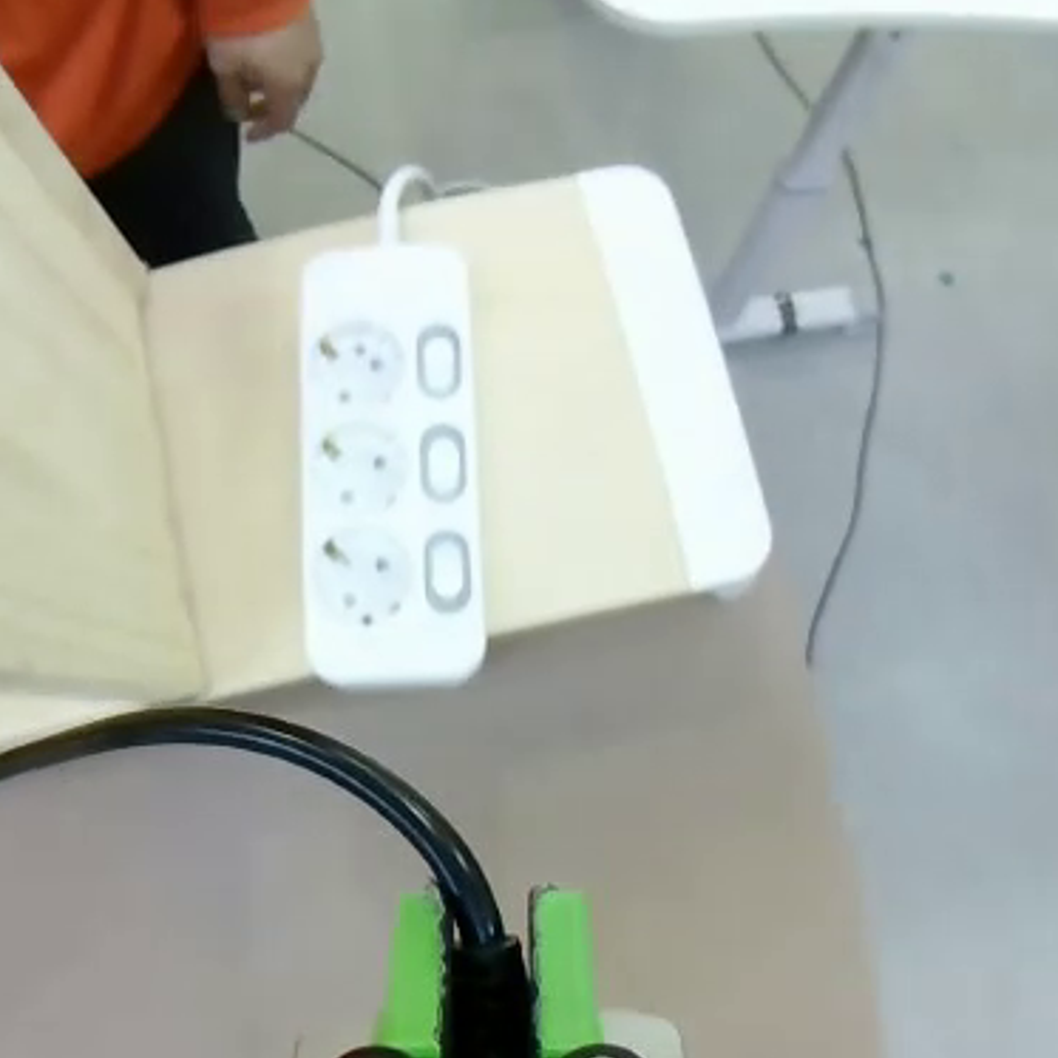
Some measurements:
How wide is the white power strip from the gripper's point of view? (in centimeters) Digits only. 6.8
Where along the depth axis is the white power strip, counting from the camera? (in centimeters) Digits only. 38.9
